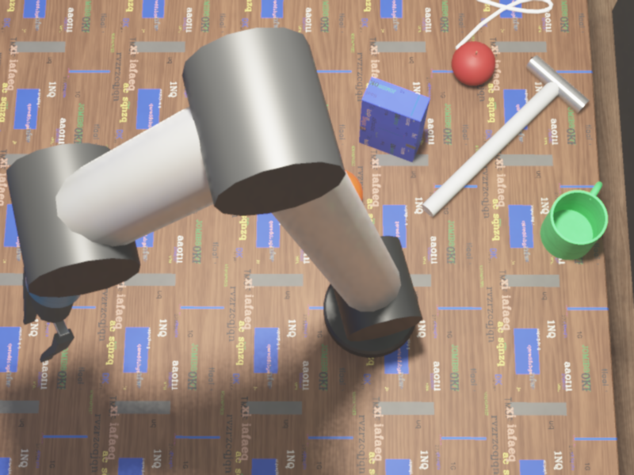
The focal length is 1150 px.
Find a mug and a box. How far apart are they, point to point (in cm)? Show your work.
Mug: at (574, 224), depth ~ 175.3 cm
Box: at (392, 119), depth ~ 165.7 cm
Difference in the image plane ~ 32.0 cm
Depth difference = 175.3 - 165.7 = 9.6 cm
Total distance = sqrt(difference in the image plane**2 + depth difference**2) = sqrt(32.0**2 + 9.6**2) = 33.4 cm
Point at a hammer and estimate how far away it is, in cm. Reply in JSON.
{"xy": [509, 130], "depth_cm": 177.4}
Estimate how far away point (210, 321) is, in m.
1.721
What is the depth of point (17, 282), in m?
1.741
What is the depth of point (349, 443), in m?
1.668
